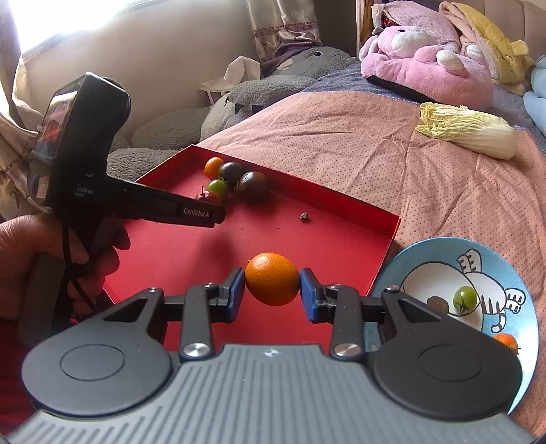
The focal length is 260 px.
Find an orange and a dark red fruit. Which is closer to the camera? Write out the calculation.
Orange: at (272, 278), depth ≈ 12.9 cm
Dark red fruit: at (253, 187), depth ≈ 30.7 cm
Depths: 12.9 < 30.7
Closer to the camera: orange
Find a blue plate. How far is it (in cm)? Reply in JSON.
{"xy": [439, 265], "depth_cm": 22.3}
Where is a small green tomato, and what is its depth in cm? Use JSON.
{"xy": [465, 299], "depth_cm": 17.7}
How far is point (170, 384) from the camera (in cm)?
4.1
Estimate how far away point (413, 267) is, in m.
0.22
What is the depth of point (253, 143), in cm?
42.6
